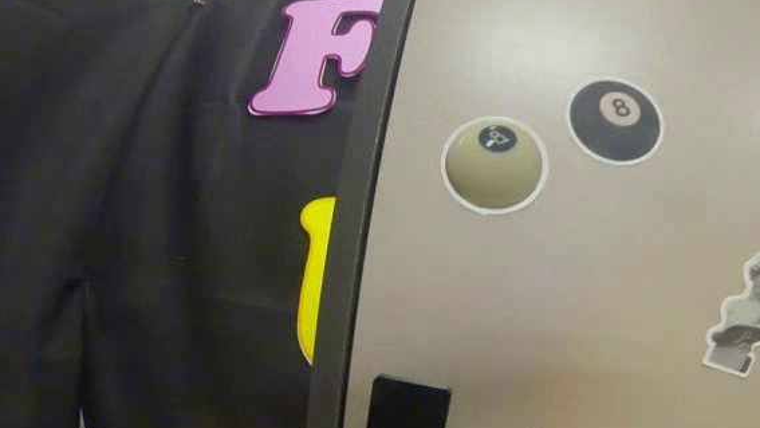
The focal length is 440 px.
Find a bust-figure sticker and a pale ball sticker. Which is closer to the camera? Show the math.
Bust-figure sticker: at (747, 313), depth ≈ 15.8 cm
Pale ball sticker: at (495, 164), depth ≈ 18.0 cm
Compare the depths: 15.8 < 18.0
Closer: bust-figure sticker
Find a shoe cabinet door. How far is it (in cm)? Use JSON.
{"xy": [642, 309], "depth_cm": 16.7}
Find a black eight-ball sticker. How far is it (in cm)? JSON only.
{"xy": [615, 121], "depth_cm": 17.2}
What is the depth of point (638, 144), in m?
0.170
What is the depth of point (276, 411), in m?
0.630
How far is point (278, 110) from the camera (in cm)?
71.1
